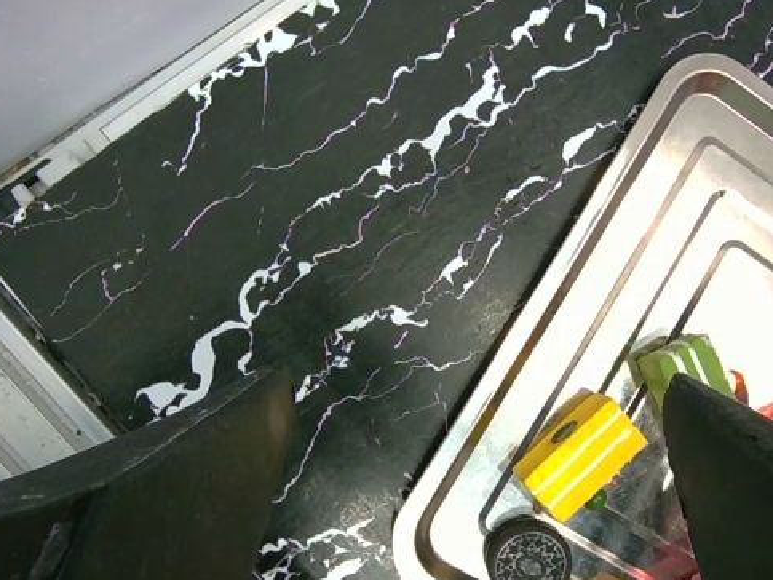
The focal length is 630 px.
- true length of the yellow block: 0.063m.
- range to the yellow block: 0.323m.
- required jaw opening for the yellow block: 0.040m.
- 3D distance between the silver tray located at (729, 216) and the dark round cookie located at (527, 552): 0.224m.
